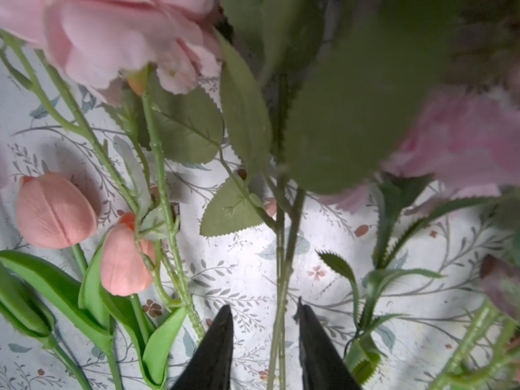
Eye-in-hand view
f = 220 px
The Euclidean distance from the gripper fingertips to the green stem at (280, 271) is four centimetres.
